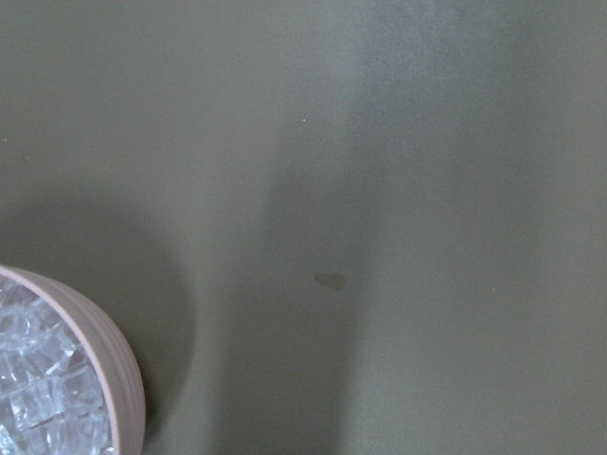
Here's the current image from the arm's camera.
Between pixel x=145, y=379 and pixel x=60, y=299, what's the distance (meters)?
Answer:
0.113 m.
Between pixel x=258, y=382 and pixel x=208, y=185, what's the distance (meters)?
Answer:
0.148 m.
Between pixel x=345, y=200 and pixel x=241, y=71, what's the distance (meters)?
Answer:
0.124 m.
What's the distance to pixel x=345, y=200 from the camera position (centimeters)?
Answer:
31.1 cm.
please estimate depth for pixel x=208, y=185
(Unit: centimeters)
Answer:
32.5 cm.
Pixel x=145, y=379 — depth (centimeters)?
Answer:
32.4 cm.
